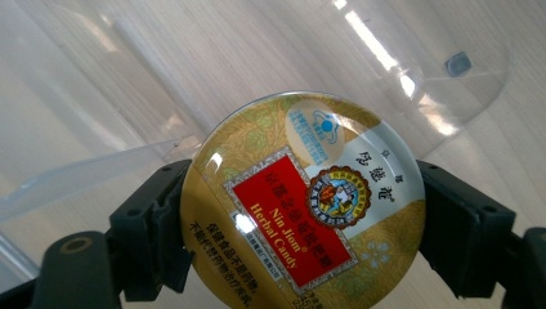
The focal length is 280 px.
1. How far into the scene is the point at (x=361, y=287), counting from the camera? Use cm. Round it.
8
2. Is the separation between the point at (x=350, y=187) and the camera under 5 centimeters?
No.
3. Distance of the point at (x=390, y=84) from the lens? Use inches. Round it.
6
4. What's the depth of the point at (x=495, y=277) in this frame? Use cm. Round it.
7
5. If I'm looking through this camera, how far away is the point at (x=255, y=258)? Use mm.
75
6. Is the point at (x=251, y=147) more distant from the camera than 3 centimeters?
Yes.
